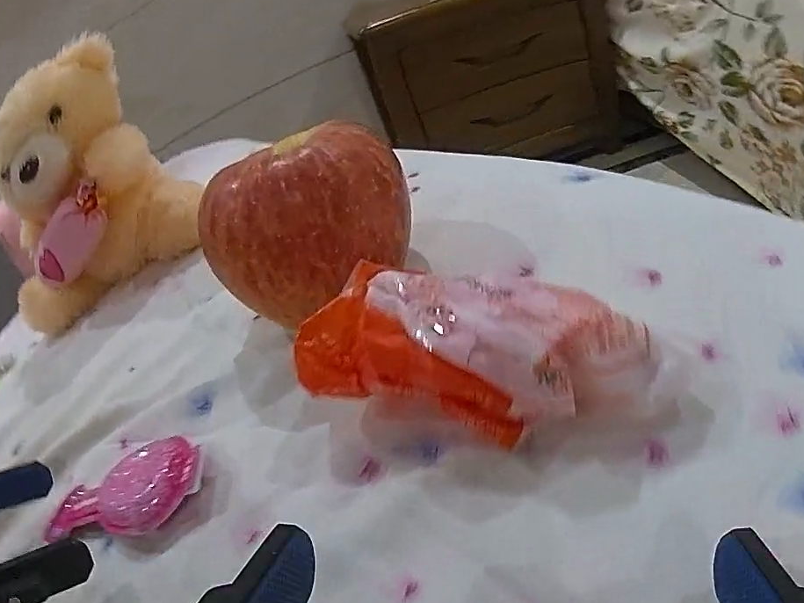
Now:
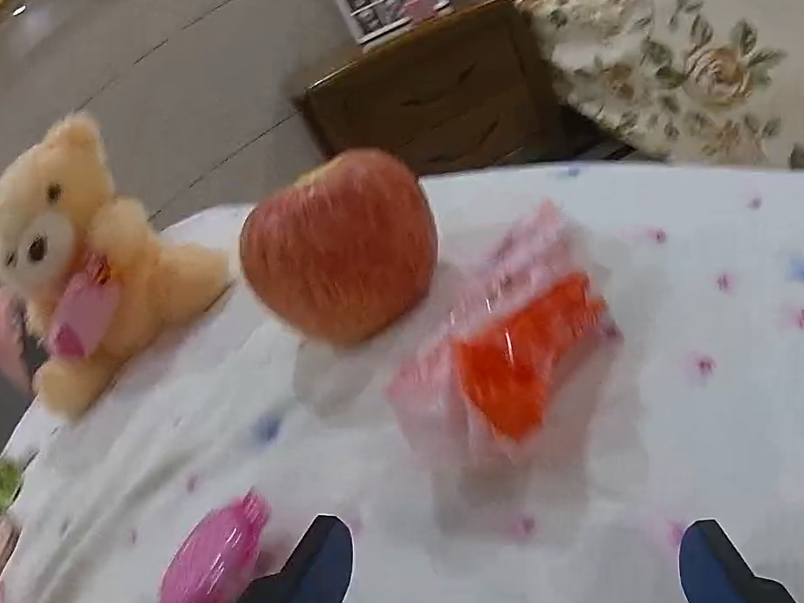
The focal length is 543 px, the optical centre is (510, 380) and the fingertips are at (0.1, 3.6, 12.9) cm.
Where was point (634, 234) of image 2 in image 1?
[626, 270]
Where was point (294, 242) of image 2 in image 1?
[241, 220]
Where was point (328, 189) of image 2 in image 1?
[285, 168]
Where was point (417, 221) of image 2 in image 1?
[383, 215]
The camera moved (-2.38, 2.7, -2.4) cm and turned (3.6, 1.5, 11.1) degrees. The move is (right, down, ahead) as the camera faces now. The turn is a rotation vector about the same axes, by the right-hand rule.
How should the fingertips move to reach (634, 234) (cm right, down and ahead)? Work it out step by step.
Same point in image 1: (626, 270)
Lens distortion: small
Without the rotation = (626, 270) rotated by (-3.6, -1.5, -11.1) degrees = (590, 287)
Disparity in y = 287 - 234 = 53 px
Pixels from centre = 287 - 380 = -93 px
Depth = (focal length * move down - pixels from centre * move ahead) / disparity = (543 * 2.7 - (-93) * (-2.4)) / 53 = (1466.1 - 223.2) / 53 = 1242.9 / 53 = 23.5 cm
Right of the camera: about 5.7 cm
Down from the camera: about -6.7 cm
From the fingertips = (right, down, depth) - fingertips = (5.7, -6.7, 23.5) - (0.1, 3.6, 12.9) = (5.6, -10.3, 10.6) cm
Between the fingers? no
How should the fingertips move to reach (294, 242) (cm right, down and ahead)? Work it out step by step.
Same point in image 1: (241, 220)
Lens distortion: too large to triangulate
Estimated depth: about 19.3 cm
Right of the camera: about -8.3 cm
Down from the camera: about -5.4 cm
From the fingertips = (right, down, depth) - fingertips = (-8.3, -5.4, 19.3) - (0.1, 3.6, 12.9) = (-8.4, -9.0, 6.4) cm
Between the fingers? no
